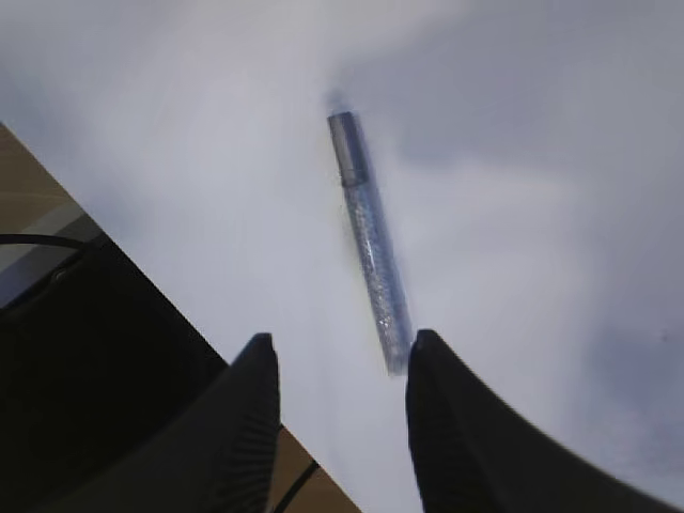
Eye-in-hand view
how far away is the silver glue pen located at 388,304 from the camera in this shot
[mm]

The depth is 252 millimetres.

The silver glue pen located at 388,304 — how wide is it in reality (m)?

Best guess: 0.016 metres.

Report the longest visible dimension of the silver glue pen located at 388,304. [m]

Maybe 0.130 metres.

